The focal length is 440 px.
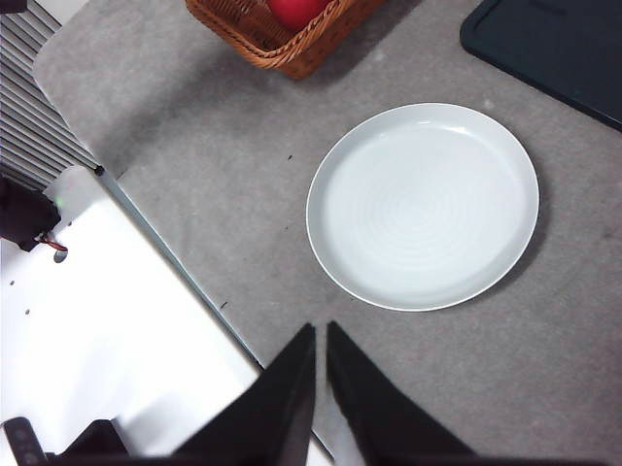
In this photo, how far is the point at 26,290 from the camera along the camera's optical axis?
1.625ft

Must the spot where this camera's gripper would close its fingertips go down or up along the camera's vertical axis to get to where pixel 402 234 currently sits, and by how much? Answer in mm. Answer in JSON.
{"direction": "up", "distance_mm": 27}

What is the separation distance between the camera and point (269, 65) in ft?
1.352

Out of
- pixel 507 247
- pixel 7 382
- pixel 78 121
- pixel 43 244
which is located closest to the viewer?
pixel 507 247

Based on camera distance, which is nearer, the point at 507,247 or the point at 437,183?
the point at 507,247

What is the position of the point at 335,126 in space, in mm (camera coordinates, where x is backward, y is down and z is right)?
(-435, -105, 17)

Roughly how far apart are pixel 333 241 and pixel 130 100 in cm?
35.5

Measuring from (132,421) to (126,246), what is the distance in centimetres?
17.7

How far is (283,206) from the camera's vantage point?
1.383 feet

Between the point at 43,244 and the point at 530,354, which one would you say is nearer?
the point at 530,354

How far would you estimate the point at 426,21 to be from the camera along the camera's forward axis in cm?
44.3

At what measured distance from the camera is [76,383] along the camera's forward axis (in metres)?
0.427

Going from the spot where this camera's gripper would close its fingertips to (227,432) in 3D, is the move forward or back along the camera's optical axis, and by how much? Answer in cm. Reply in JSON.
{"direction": "back", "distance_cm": 5.1}

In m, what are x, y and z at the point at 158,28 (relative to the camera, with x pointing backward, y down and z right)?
(-0.596, -0.276, -0.216)

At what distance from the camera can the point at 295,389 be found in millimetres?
85

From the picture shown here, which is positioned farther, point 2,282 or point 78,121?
point 78,121

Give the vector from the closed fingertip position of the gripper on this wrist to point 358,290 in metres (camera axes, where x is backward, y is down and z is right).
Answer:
(-0.227, 0.018, 0.031)

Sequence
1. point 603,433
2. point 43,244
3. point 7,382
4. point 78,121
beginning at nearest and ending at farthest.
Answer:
1. point 603,433
2. point 7,382
3. point 43,244
4. point 78,121

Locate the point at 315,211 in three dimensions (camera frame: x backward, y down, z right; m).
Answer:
(-0.390, -0.018, -0.003)

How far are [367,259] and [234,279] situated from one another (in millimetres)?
129

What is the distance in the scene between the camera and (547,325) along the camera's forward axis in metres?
0.308

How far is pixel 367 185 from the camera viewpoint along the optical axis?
0.392 m

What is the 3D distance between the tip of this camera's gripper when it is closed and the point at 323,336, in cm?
24.4

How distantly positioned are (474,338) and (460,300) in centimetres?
3.1

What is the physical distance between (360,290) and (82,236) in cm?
33.6

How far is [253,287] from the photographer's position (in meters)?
0.399

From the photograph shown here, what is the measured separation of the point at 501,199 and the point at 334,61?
0.234m
